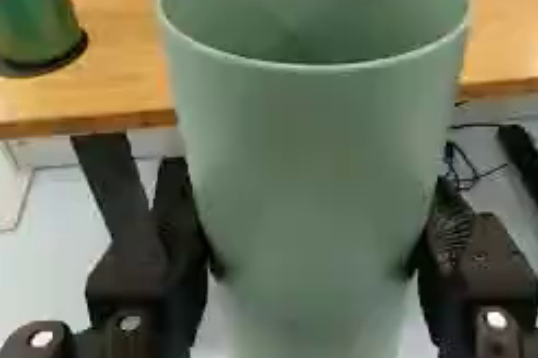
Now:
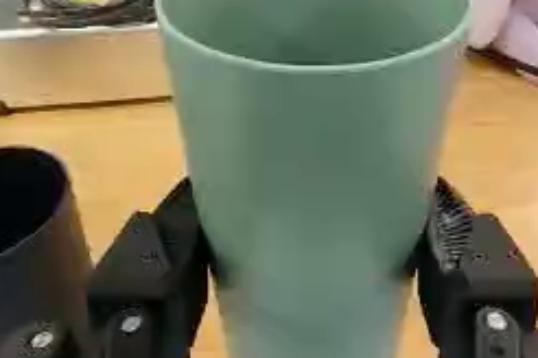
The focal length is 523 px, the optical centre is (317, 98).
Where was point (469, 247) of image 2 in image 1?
on the gripper
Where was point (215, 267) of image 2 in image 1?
on the gripper
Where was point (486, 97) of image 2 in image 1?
out of view
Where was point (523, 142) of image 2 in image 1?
out of view
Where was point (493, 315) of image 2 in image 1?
on the gripper
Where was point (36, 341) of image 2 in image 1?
on the gripper
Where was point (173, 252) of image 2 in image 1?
on the gripper
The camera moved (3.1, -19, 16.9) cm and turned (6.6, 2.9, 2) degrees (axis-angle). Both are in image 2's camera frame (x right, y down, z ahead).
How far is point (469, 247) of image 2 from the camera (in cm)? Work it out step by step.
Match in image 1: it moves with the camera, so can't triangulate
Estimated depth ≈ 14.4 cm
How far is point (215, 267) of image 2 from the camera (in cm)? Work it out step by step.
Match in image 1: it moves with the camera, so can't triangulate
Estimated depth ≈ 15.4 cm
